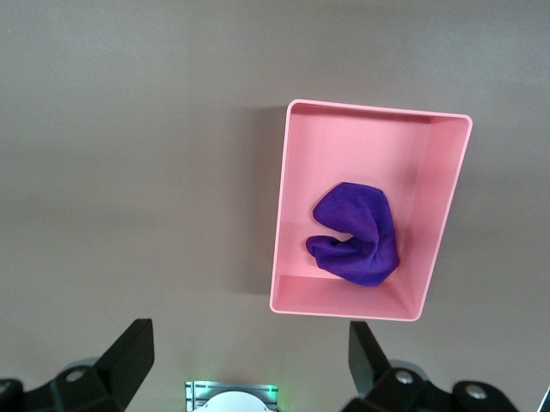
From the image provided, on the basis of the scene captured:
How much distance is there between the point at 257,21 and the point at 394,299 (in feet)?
1.619

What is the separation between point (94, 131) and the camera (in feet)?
1.713

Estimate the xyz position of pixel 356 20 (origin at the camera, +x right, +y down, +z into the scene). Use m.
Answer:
(0.113, -0.268, 0.472)

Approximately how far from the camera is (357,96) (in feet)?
1.663

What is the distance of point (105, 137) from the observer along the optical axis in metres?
0.525

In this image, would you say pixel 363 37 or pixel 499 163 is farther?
pixel 499 163

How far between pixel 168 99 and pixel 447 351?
705 millimetres

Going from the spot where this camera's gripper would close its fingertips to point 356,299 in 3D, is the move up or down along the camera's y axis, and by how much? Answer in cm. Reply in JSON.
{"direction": "down", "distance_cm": 9.6}

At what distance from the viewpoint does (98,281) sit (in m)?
0.615

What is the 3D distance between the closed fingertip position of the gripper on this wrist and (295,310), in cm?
37.3

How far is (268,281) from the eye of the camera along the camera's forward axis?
616 mm

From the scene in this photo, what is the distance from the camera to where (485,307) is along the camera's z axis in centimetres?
63.4

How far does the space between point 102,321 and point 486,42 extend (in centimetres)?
81.4

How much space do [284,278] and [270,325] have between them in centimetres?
11.7

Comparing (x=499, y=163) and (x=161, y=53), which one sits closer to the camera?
(x=161, y=53)

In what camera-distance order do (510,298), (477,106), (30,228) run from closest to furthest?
(477,106)
(30,228)
(510,298)

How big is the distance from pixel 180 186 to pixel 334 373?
0.493 metres

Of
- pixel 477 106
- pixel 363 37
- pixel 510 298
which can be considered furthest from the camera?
pixel 510 298

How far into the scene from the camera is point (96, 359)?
0.676 metres

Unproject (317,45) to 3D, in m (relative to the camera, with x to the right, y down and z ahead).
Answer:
(0.059, -0.237, 0.483)

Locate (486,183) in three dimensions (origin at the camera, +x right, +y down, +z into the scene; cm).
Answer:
(35.1, -4.0, 55.2)

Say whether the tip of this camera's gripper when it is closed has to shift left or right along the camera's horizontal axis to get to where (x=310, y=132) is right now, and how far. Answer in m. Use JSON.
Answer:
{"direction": "right", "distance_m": 0.064}

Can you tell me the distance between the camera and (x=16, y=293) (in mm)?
623

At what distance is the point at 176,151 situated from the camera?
533 mm

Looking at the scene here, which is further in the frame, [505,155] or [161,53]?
[505,155]

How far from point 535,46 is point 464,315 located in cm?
47.3

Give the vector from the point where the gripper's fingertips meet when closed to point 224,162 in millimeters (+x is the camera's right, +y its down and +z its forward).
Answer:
(-74, -132, 377)
